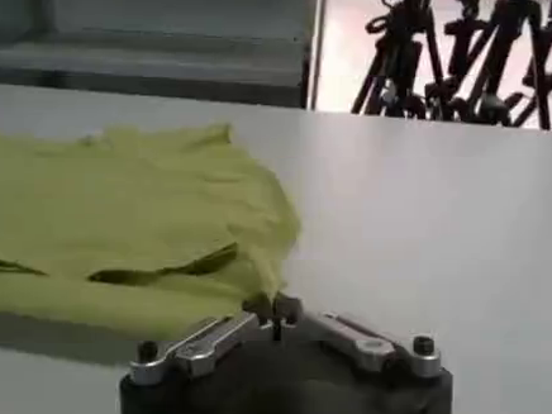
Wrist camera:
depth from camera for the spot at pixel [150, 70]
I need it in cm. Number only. 111.0
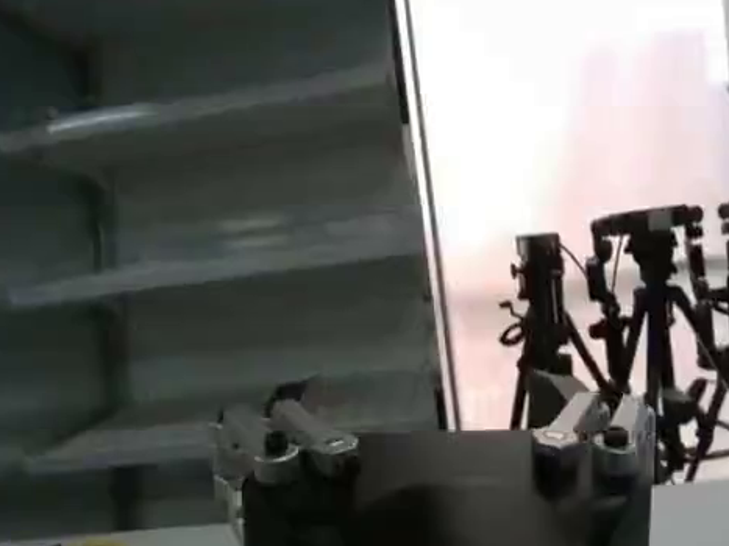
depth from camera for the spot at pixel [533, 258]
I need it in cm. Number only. 107.2
